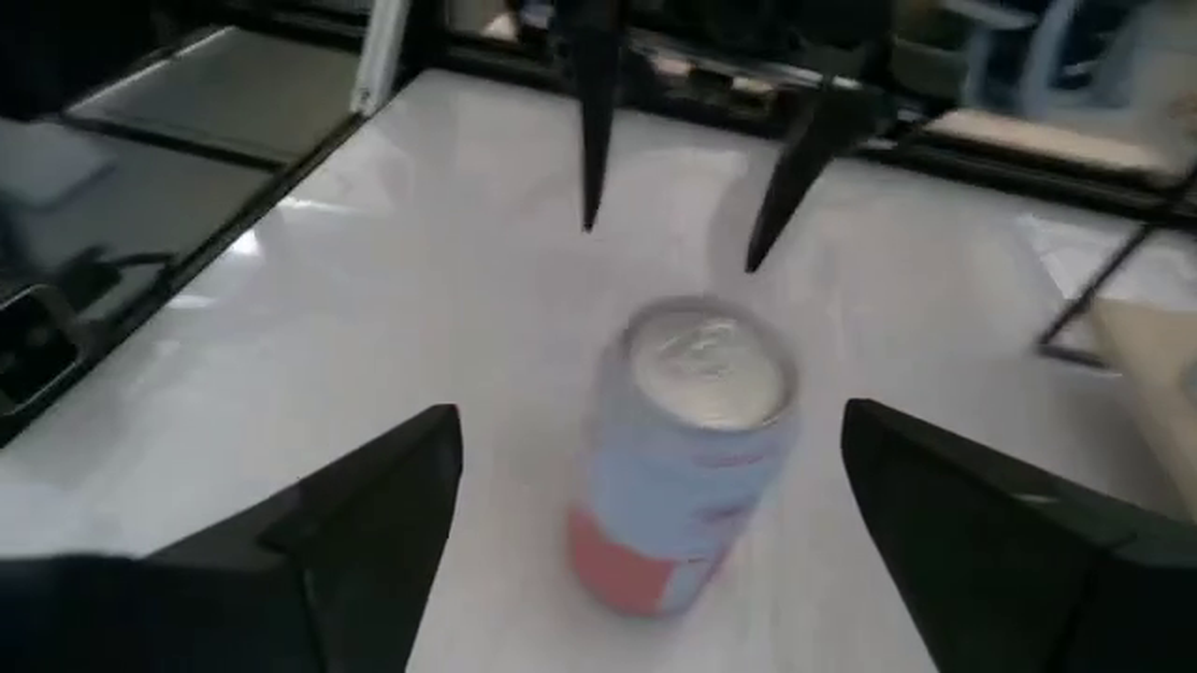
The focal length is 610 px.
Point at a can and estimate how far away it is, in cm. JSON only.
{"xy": [696, 395], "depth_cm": 16.7}
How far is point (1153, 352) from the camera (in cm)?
33.0
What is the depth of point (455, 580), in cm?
24.2
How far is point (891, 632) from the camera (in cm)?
24.9
